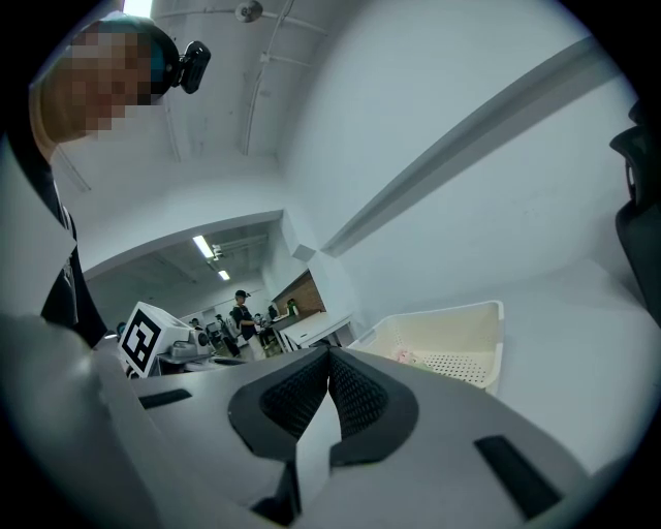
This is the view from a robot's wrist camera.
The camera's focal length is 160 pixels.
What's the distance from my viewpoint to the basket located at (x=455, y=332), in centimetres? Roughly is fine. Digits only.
34
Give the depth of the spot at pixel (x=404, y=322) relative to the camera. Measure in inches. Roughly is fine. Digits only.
19
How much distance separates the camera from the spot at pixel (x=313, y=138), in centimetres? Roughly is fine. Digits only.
124
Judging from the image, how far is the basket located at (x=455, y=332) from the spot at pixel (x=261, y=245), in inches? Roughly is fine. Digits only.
191
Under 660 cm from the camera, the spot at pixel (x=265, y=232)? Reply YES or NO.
YES
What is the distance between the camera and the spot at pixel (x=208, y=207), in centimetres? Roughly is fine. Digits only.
144
